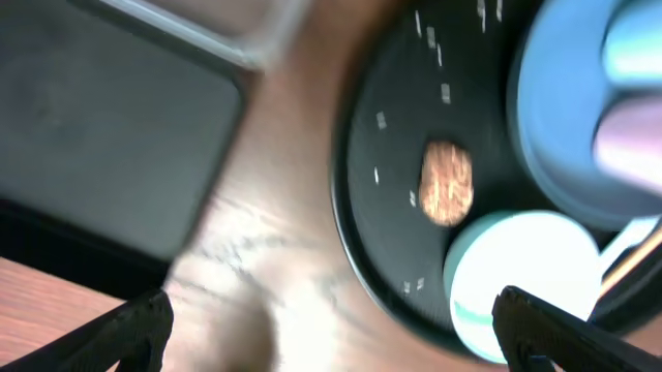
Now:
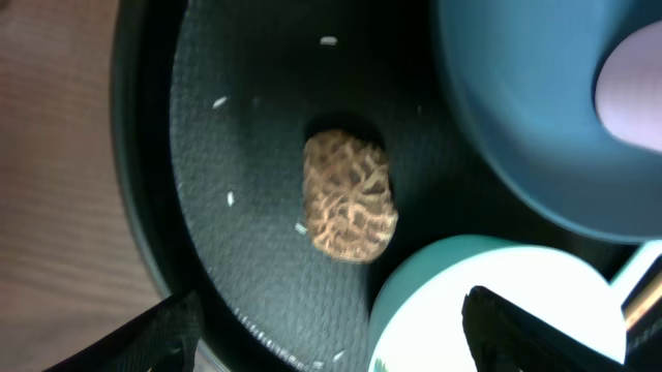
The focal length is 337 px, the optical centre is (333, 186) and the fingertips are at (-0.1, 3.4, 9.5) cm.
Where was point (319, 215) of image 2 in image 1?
[433, 193]
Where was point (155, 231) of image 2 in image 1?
[339, 198]
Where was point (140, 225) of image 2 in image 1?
[334, 192]
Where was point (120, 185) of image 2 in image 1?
[328, 166]
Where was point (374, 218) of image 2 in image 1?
[461, 199]
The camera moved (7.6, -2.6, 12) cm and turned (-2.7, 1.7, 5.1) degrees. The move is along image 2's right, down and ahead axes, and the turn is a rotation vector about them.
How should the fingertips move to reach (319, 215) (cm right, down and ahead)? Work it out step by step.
Same point in image 1: (433, 193)
Lens distortion: small
With the camera's turn undone = (433, 193) rotated by (2.7, -1.7, -5.1) degrees = (422, 169)
Parallax in x = 422 - 319 = 103 px
Pixels from centre = 422 - 333 = 89 px
Depth = (focal length * move right - pixels from centre * move ahead) / parallax = (337 * 7.6 - 89 * 12) / 103 = (2561.2 - 1068) / 103 = 1493.2 / 103 = 14.5 cm
Right of the camera = (x - centre x) * depth / focal length = (319 - 333) * 14.5 / 337 = -0.6 cm
Down from the camera = (y - centre y) * depth / focal length = (215 - 186) * 14.5 / 337 = 1.2 cm
From the fingertips = (right, down, depth) - fingertips = (-0.6, 1.2, 14.5) - (-0.1, 3.4, 9.5) = (-0.5, -2.2, 5.0) cm
Between the fingers? no
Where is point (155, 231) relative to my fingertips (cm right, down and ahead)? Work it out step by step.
Same point in image 1: (339, 198)
Lens distortion: small
With the camera's turn undone = (339, 198) rotated by (2.7, -1.7, -5.1) degrees = (329, 182)
Parallax in x = 329 - 155 = 174 px
Pixels from centre = 329 - 333 = -4 px
Depth = (focal length * move right - pixels from centre * move ahead) / parallax = (337 * 7.6 - (-4) * 12) / 174 = (2561.2 - (-48)) / 174 = 2609.2 / 174 = 15.0 cm
Right of the camera = (x - centre x) * depth / focal length = (155 - 333) * 15.0 / 337 = -7.9 cm
Down from the camera = (y - centre y) * depth / focal length = (231 - 186) * 15.0 / 337 = 2.0 cm
From the fingertips = (right, down, depth) - fingertips = (-7.9, 2.0, 15.0) - (-0.1, 3.4, 9.5) = (-7.8, -1.4, 5.5) cm
Between the fingers? no
